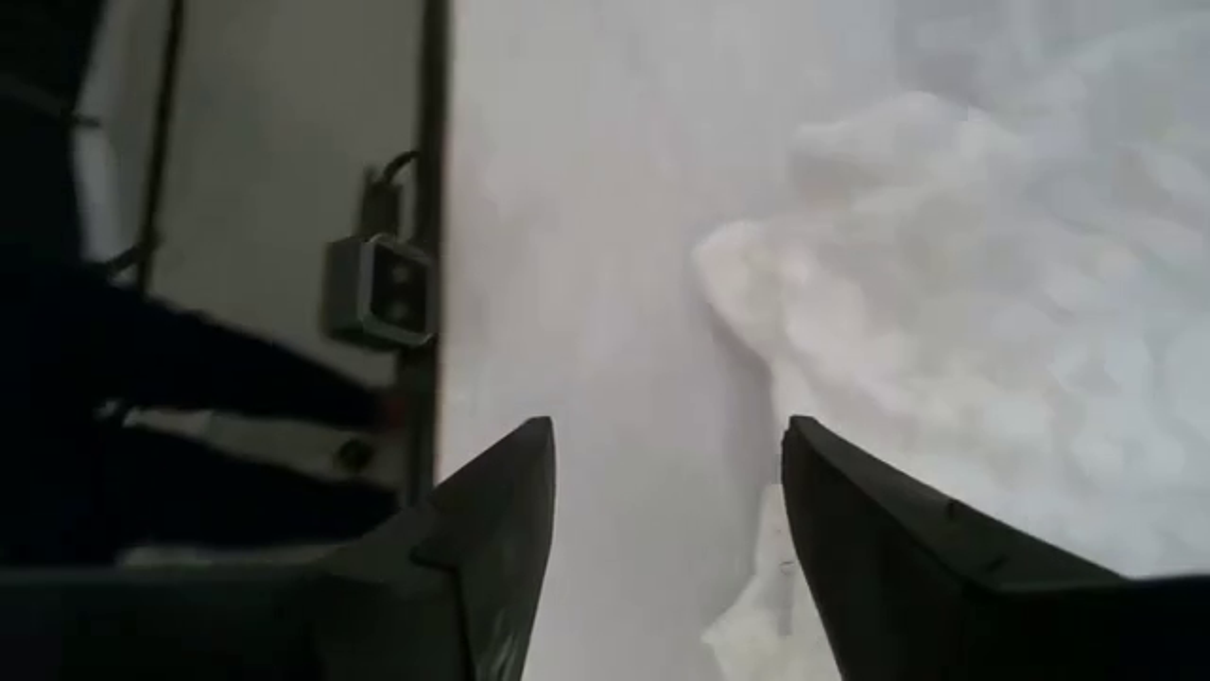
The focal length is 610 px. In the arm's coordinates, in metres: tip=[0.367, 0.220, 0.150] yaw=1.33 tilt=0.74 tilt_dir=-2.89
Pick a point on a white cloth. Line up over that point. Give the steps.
White cloth: at (984, 284)
Going straight down, the gripper lands at: (781, 481)
Error right in the picture ≈ 0.076 m
Error up in the picture ≈ 0.068 m
Picture right, in the arm's axes = (cos(yaw), sin(yaw)) = (cos(1.33), sin(1.33)) = (0.238, 0.971)
Picture up, in the arm's axes = (-sin(yaw), cos(yaw)) = (-0.971, 0.238)
Move = error right · picture right + error up · picture up = 0.076 · (0.238, 0.971) + 0.068 · (-0.971, 0.238) = (-0.048, 0.090) m
Target = tip + move = (0.367, 0.220) + (-0.048, 0.090) = (0.319, 0.310) m
Length of the move = √((-0.048)² + 0.090²) = 0.102 m
Lined up to begin with (within 0.02 m)? 0.102 ≥ 0.02, so no
